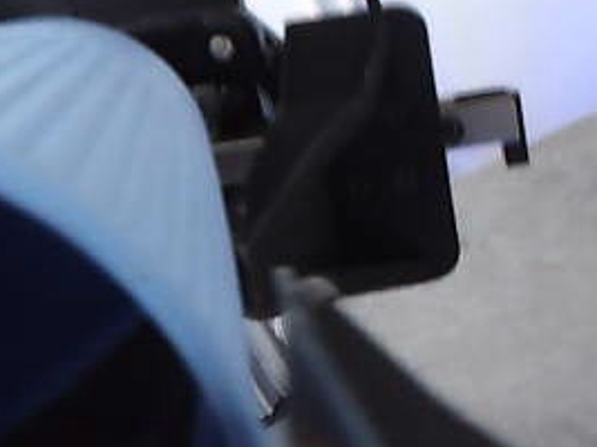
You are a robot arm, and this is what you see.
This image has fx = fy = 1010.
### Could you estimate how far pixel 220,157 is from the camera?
25.7 centimeters

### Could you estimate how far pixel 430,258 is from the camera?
25.7 centimeters

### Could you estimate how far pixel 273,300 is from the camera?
23.5 centimeters

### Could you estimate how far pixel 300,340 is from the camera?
11.5 centimeters

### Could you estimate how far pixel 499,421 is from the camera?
72.5 centimeters

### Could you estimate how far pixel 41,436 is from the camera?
9.0 centimeters

